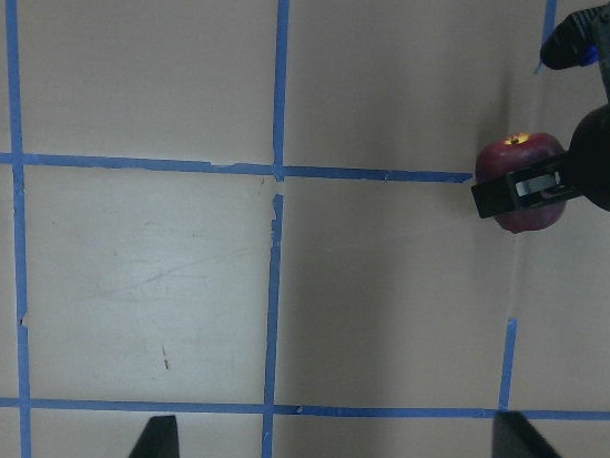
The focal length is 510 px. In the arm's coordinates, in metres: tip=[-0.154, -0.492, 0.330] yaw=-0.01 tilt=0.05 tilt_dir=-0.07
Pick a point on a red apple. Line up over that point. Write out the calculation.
Red apple: pixel (517, 151)
Spot straight below the gripper: (291, 258)
Offset right in the image ≈ 0.189 m
Offset up in the image ≈ 0.096 m
Image right, in the arm's axes = (cos(yaw), sin(yaw)) = (cos(-0.01), sin(-0.01)) = (1.000, -0.010)
Image up, in the arm's axes = (-sin(yaw), cos(yaw)) = (0.010, 1.000)
Move = offset right × image right + offset up × image up = 0.189 × (1.000, -0.010) + 0.096 × (0.010, 1.000) = (0.190, 0.094) m
Goal = tip + move = (-0.154, -0.492) + (0.190, 0.094) = (0.036, -0.398) m
Length of the move = √(0.190² + 0.094²) = 0.212 m
Lined up before the move (within 0.02 m)? 0.212 ≥ 0.02, so no
